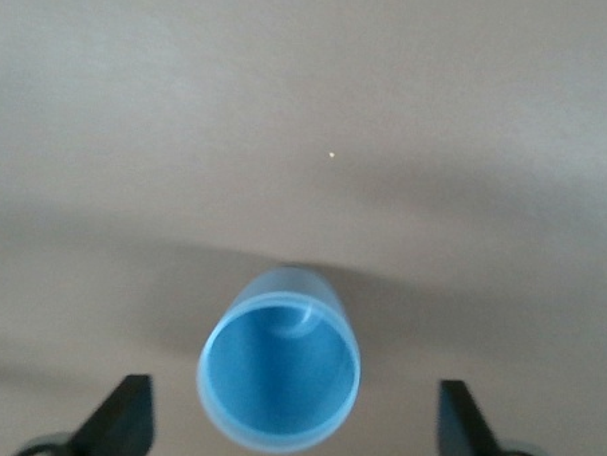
What lateral correction lines the TCP up with the small light-blue tapered plastic cup at <275, 335>? -> left: 1 inch
would 10 inches of forward travel leave the gripper short of the small light-blue tapered plastic cup at <275, 335> -> no
